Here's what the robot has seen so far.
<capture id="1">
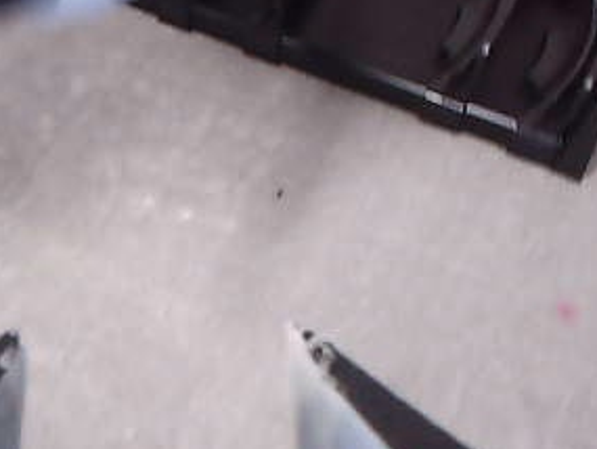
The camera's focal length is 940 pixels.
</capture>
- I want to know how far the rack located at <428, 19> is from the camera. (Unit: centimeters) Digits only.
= 56.8
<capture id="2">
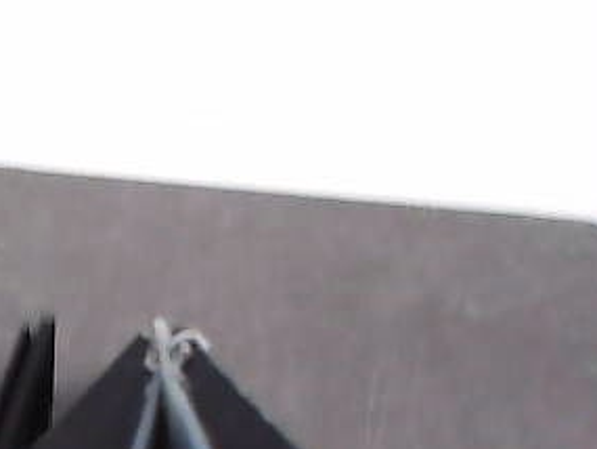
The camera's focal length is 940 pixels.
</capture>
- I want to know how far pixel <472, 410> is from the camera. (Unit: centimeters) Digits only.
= 62.4
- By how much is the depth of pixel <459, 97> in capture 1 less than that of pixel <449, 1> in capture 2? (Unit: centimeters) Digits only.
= 24.5
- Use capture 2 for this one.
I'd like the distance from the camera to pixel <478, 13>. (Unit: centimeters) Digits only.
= 77.9
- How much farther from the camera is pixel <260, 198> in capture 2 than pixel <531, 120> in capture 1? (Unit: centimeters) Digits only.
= 31.6
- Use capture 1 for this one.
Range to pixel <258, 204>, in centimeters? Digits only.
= 53.5
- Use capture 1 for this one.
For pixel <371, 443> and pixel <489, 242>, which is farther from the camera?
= pixel <489, 242>
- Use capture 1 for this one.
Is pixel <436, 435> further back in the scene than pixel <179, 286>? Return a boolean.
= False
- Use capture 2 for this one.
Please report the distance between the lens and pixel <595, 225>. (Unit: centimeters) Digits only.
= 88.2
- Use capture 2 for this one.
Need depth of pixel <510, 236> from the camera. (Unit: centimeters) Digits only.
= 84.2
